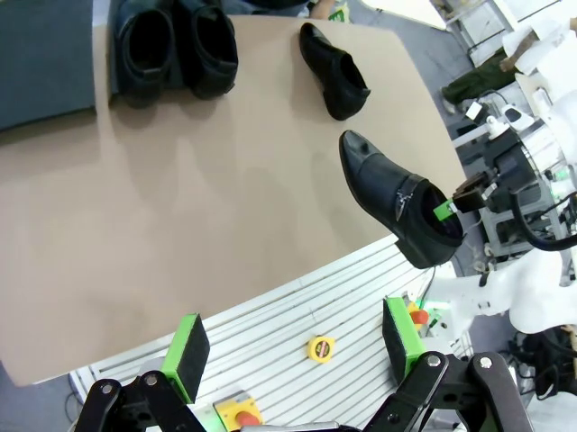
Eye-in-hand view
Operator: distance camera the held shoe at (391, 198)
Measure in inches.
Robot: 18.9 inches
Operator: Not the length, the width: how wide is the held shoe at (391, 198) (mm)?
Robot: 98 millimeters
